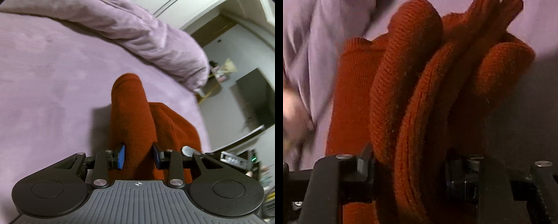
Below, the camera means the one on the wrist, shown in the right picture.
[request] Let me know the depth of the surface at (309, 105). Report lengths in centimetres. Answer in JSON.
[reply] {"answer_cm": 88.0}
[request] Let me know the depth of the surface at (371, 159). Report lengths in centimetres. Answer in JSON.
[reply] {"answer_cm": 10.5}
[request] Let me know the depth of the surface at (495, 58). Report lengths in centimetres. Answer in JSON.
[reply] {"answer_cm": 11.1}
[request] Let me know the depth of the surface at (313, 199). Report lengths in centimetres. Answer in JSON.
[reply] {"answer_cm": 7.3}
[request] Let me know the depth of the surface at (422, 118). Report lengths in centimetres. Answer in JSON.
[reply] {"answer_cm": 10.0}
[request] Let me know the depth of the surface at (357, 8). Report lengths in centimetres. Answer in JSON.
[reply] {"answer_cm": 60.4}
